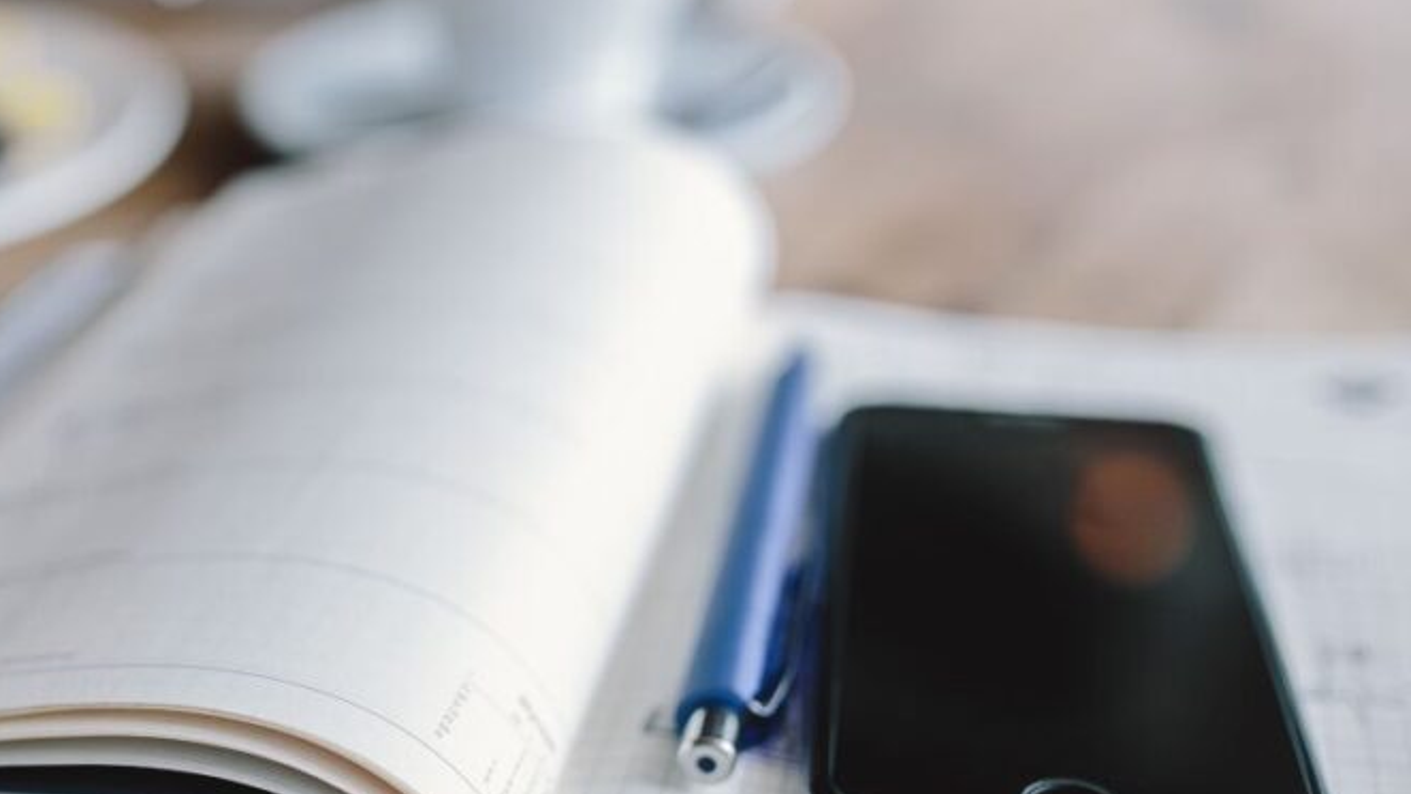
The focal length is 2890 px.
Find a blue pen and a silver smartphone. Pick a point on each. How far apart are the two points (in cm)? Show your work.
Blue pen: pixel (754, 590), depth ≈ 45.6 cm
Silver smartphone: pixel (1051, 669), depth ≈ 43.4 cm
Offset in the image plane ≈ 4.3 cm
Depth offset = 45.6 - 43.4 = 2.2 cm
Distance = √(offset in the image plane² + depth offset²) = √(4.3² + 2.2²) = 4.8 cm
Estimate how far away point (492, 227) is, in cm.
53.3
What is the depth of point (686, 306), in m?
0.520
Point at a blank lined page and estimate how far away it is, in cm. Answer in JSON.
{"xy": [319, 483], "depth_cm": 45.5}
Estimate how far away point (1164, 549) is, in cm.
46.3
